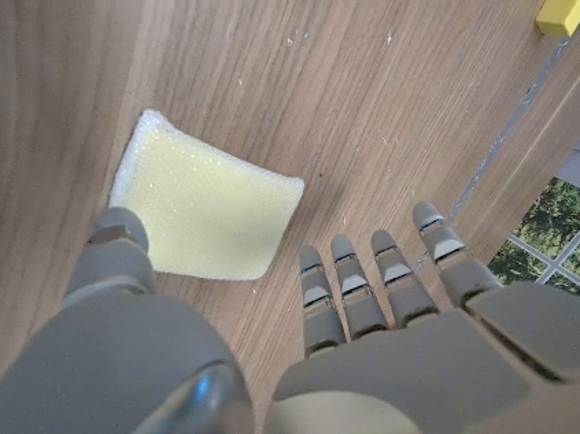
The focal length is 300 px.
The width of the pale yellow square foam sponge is 108 millimeters.
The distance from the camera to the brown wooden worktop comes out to 194 millimeters.
